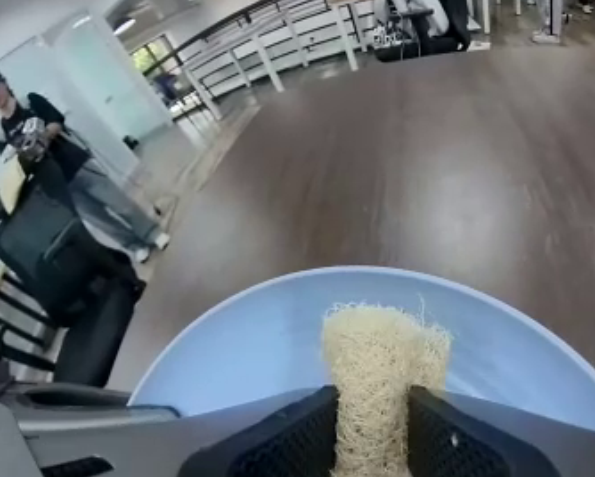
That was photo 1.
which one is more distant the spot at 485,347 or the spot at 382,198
the spot at 382,198
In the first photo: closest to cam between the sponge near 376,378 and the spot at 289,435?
the spot at 289,435
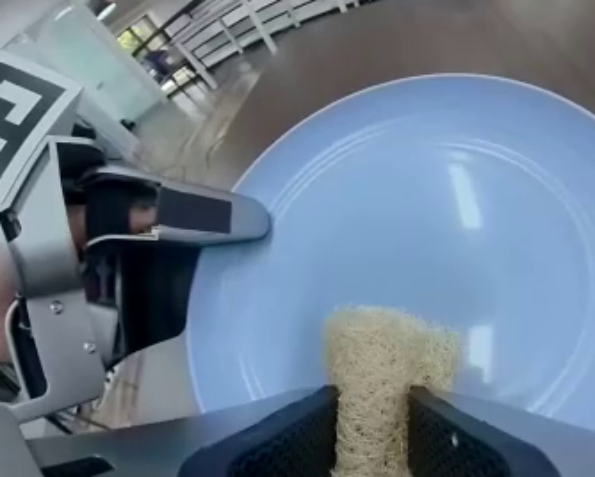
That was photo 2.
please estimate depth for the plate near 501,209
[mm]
116 mm
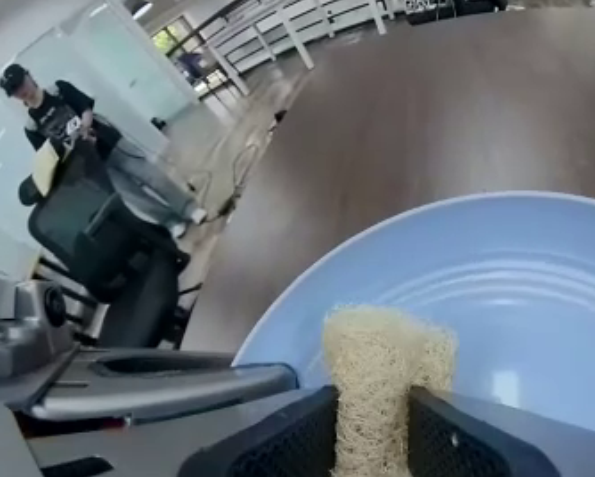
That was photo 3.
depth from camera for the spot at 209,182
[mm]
2367 mm
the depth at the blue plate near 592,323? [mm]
64 mm
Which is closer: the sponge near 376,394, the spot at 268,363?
the sponge near 376,394
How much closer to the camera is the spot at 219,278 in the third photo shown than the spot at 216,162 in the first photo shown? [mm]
2177 mm
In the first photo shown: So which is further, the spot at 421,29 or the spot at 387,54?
the spot at 387,54
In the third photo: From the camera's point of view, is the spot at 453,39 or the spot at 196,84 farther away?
the spot at 196,84
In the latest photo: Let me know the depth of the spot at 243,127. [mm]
2571 mm
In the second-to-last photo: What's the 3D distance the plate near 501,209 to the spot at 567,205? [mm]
35 mm
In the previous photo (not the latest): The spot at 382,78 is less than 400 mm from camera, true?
yes
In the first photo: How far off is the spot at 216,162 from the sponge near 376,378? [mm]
2540 mm
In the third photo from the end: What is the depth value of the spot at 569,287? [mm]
88 mm
